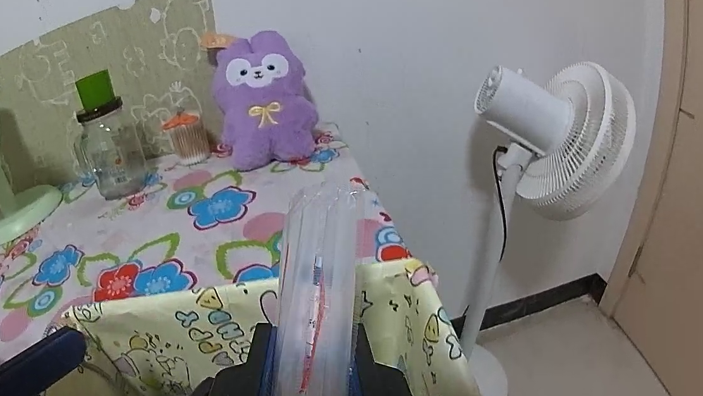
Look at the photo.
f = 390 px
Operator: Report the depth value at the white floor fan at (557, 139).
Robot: roughly 20.2 inches
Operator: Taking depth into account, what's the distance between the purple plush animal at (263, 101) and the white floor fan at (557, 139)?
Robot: roughly 18.1 inches
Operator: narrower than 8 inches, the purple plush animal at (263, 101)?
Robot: yes
